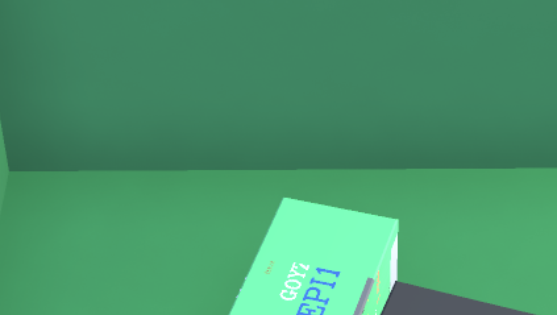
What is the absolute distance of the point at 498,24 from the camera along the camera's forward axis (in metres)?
0.729

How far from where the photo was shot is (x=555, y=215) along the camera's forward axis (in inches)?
29.84

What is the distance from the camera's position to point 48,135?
2.541 ft

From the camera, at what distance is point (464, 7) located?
28.48 inches

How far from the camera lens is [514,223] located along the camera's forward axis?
0.755 meters

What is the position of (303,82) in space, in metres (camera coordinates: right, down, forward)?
(0.011, -0.032, 0.752)

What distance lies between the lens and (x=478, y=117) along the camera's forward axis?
30.02 inches

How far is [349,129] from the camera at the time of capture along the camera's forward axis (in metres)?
0.769

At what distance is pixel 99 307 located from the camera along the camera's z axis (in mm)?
725

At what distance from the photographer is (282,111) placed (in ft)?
2.502
